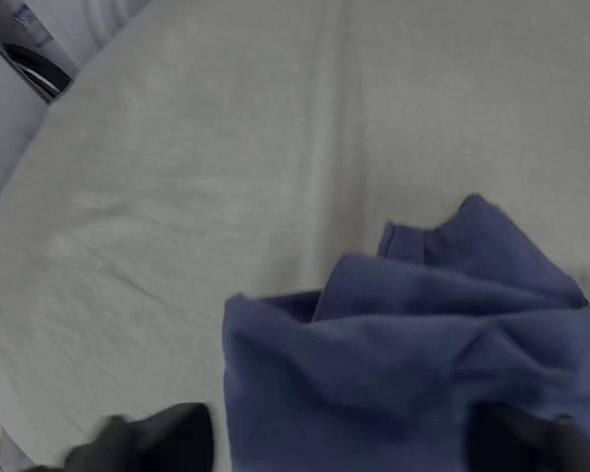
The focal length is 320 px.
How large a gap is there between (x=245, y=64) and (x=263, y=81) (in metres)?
0.043

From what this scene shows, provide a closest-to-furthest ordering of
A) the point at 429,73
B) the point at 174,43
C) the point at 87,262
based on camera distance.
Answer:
the point at 429,73
the point at 87,262
the point at 174,43

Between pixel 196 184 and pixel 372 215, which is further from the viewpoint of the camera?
pixel 196 184

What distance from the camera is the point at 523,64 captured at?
210mm

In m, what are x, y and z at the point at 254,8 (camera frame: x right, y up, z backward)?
(-0.061, 0.292, -0.349)

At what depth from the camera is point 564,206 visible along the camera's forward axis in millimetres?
158

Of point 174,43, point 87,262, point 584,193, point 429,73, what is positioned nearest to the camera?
point 584,193

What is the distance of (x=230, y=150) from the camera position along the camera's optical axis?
24.2cm

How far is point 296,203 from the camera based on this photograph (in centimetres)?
20.5

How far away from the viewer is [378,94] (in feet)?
0.744

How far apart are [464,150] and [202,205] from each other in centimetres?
18.8

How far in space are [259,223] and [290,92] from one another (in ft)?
0.393

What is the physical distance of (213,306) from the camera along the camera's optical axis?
0.650 feet

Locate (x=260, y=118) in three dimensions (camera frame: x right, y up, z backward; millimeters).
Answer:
(-29, 93, -247)

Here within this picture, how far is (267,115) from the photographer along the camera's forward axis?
24.6 cm

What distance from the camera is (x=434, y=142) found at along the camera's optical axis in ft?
0.656

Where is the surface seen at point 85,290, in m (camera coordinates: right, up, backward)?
(-0.180, -0.042, -0.236)

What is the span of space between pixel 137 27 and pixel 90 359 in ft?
1.783

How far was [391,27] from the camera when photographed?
0.863 ft

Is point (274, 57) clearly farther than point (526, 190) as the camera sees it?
Yes

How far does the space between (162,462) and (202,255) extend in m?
0.156

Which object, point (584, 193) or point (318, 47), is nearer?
point (584, 193)

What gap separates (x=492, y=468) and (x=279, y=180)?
0.647 ft
